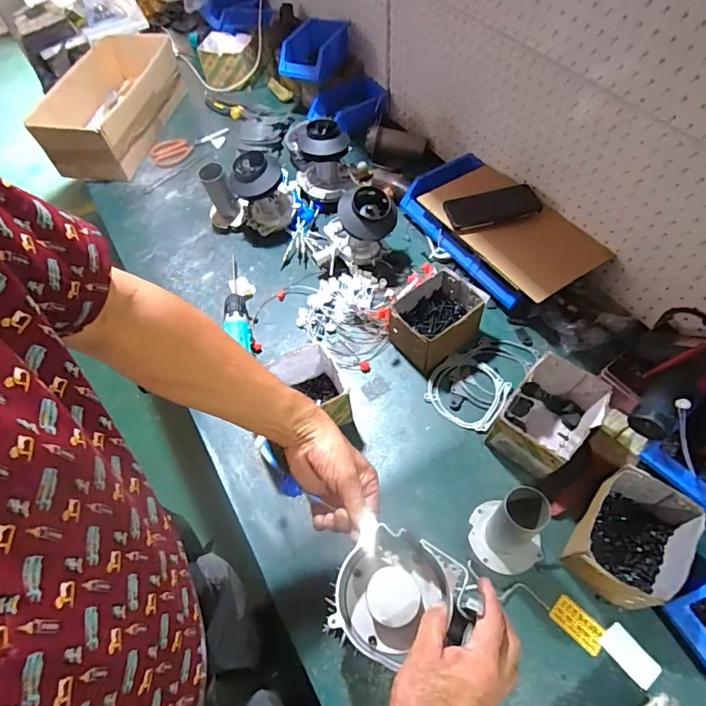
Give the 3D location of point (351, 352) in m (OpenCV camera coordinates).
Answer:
(-0.003, -0.002, 0.841)

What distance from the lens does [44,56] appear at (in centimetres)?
134.7

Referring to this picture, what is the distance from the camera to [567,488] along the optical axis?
68.0 cm

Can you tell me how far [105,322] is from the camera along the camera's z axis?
38.3cm

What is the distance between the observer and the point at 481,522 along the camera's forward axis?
2.124 ft

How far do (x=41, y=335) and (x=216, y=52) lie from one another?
134.1 cm

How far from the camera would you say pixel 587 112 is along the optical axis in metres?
0.72

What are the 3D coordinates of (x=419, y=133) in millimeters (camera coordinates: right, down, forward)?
(160, -526, 1111)

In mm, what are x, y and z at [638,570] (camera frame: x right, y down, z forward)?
(371, 283, 603)

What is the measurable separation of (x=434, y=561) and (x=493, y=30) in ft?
2.81

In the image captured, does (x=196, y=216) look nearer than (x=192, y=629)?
No

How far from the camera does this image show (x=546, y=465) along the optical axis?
2.075ft

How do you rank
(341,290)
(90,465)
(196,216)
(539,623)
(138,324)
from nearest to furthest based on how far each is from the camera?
(90,465), (138,324), (539,623), (341,290), (196,216)

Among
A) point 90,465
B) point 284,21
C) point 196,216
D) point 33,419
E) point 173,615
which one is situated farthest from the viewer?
point 284,21

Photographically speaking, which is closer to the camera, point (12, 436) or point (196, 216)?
point (12, 436)

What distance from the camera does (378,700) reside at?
565 millimetres

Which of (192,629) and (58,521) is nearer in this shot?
(58,521)

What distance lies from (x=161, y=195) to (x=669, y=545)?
1.18m

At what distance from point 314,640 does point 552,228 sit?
768 millimetres

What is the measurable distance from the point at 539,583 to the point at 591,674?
107 millimetres

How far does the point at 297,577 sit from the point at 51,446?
1.580ft

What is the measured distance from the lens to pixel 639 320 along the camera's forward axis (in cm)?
81.1

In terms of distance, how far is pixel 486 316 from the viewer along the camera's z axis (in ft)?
2.86
